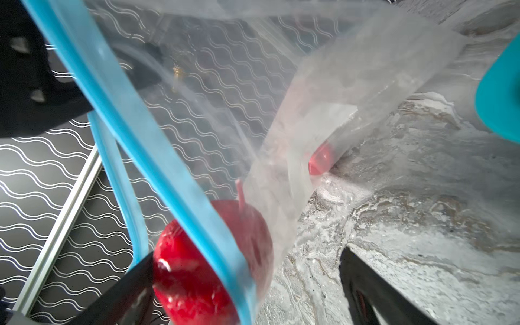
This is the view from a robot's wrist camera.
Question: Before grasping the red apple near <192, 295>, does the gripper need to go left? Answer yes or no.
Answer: Yes

